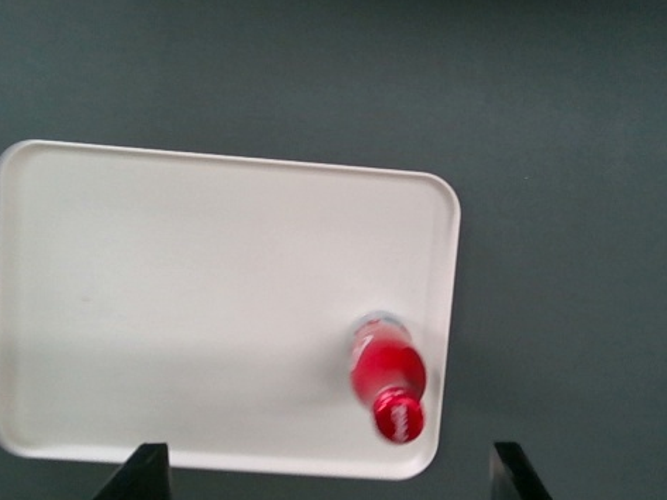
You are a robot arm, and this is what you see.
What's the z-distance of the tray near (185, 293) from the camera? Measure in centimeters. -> The depth at the tray near (185, 293) is 45.7cm.
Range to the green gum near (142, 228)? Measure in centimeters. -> I don't see the green gum anywhere in the frame.
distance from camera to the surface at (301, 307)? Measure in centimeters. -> Along the camera's viewing axis, the surface at (301, 307) is 45.8cm out.
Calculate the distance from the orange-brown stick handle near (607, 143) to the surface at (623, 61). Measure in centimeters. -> There isn't an orange-brown stick handle in this view.
